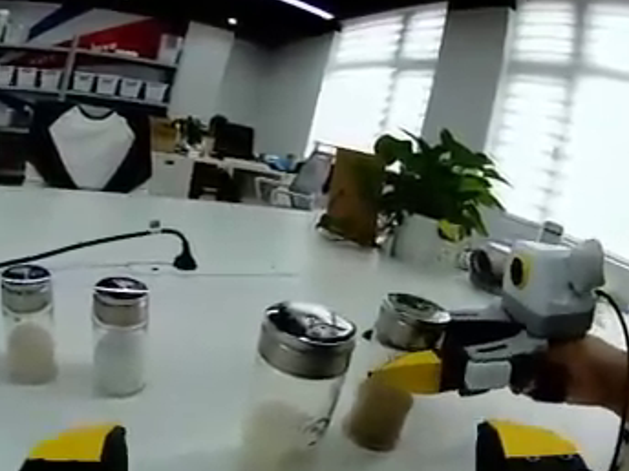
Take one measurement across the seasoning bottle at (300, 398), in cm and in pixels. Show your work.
Actual span ≈ 4.8 cm
Endpoints: (251, 390), (334, 405)
Apparent span = √((334 − 251)² + (405 − 390)²) = 84 px
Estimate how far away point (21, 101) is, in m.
3.416
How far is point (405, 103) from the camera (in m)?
3.150
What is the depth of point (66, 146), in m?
1.019
